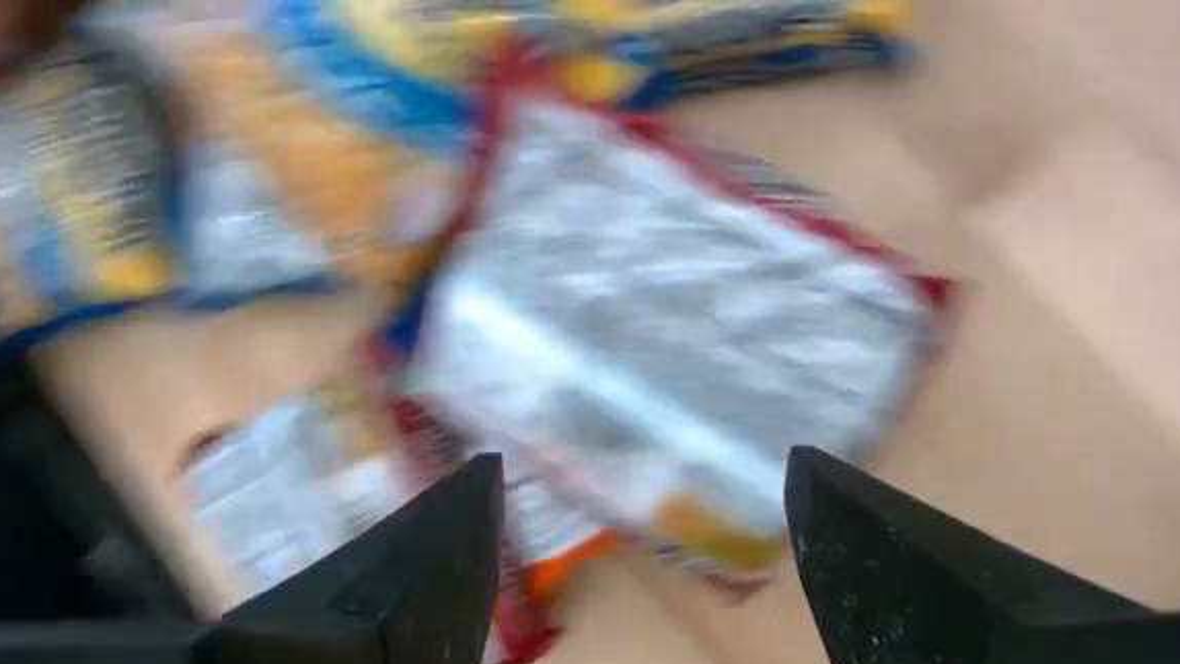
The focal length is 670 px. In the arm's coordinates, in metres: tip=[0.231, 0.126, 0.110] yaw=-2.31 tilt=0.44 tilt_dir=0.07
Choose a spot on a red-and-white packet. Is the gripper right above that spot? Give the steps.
Red-and-white packet: pixel (669, 371)
Spot straight below the gripper: (716, 417)
Error right in the image ≈ -0.014 m
Error up in the image ≈ 0.013 m
Image right, in the arm's axes = (cos(yaw), sin(yaw)) = (cos(-2.31), sin(-2.31)) = (-0.674, -0.739)
Image up, in the arm's axes = (-sin(yaw), cos(yaw)) = (0.739, -0.674)
Move = error right × image right + error up × image up = -0.014 × (-0.674, -0.739) + 0.013 × (0.739, -0.674) = (0.019, 0.002) m
New position = tip + move = (0.231, 0.126) + (0.019, 0.002) = (0.250, 0.128) m
Length of the move = √(0.019² + 0.002²) = 0.019 m
Lined up (within 0.02 m)? 0.019 < 0.02, so yes
